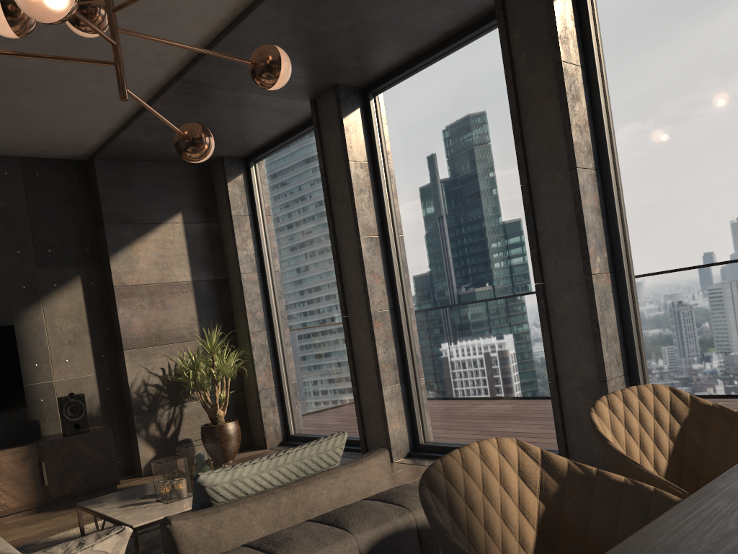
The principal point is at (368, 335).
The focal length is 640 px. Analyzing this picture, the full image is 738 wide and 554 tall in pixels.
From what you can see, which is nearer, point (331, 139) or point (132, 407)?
point (331, 139)

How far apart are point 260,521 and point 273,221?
197 inches

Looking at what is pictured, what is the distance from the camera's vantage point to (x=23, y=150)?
18.3 feet

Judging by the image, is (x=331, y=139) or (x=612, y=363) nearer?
(x=612, y=363)

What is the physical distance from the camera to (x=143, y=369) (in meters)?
6.08

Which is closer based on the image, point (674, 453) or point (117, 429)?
point (674, 453)

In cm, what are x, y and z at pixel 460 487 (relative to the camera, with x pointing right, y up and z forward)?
(18, -30, 124)

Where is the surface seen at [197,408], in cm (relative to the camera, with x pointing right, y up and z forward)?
(-173, -73, 639)

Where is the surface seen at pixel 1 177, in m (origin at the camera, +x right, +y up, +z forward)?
(-3.24, 1.38, 5.60)

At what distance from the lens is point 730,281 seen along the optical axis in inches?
130

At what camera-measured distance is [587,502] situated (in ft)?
4.44

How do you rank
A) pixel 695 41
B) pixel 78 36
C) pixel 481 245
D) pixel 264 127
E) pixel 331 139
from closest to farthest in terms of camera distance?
pixel 695 41 → pixel 78 36 → pixel 481 245 → pixel 331 139 → pixel 264 127

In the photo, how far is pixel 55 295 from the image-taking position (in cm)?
581

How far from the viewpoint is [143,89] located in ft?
15.3

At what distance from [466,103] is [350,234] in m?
1.35

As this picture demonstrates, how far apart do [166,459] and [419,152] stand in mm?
2865

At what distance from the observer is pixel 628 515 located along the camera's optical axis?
131cm

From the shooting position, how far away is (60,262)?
585cm

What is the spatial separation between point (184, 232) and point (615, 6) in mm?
4421

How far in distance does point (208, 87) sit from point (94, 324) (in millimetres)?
2582

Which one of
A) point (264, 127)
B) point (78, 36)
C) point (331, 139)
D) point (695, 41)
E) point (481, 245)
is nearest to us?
point (695, 41)

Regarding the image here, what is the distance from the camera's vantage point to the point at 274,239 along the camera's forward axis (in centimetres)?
646

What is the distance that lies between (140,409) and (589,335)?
167 inches
